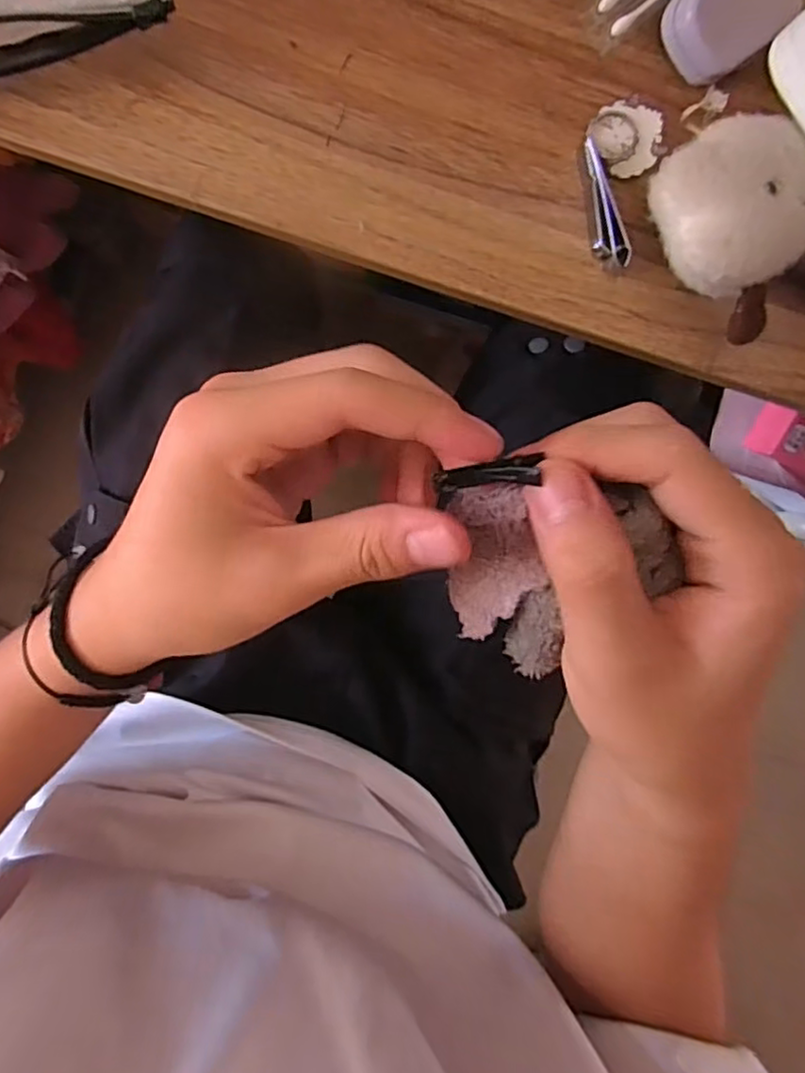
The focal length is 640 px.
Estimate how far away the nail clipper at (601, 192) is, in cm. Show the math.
Edge pixels: (586, 135), (626, 267)
Actual size ~ 5.9 cm
Size in pixels = sqrt((626 - 586)**2 + (267 - 135)**2) = 138 px
Distance = focal length * actual size / size in pixels = 640 * 5.9 / 138 = 27.4 cm
